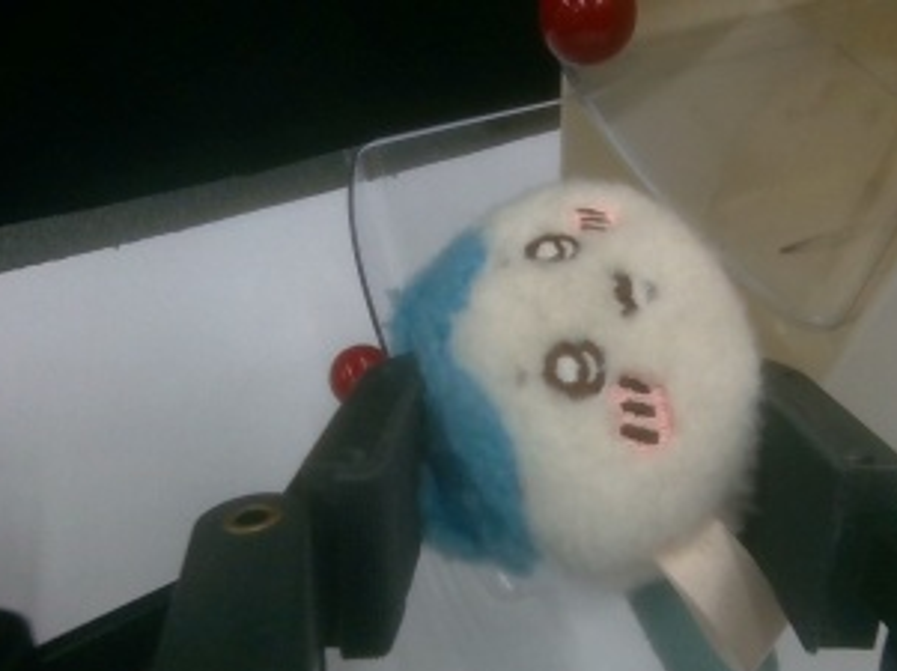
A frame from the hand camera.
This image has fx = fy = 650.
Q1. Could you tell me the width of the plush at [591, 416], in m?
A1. 0.042 m

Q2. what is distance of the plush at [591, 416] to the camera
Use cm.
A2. 7.2 cm

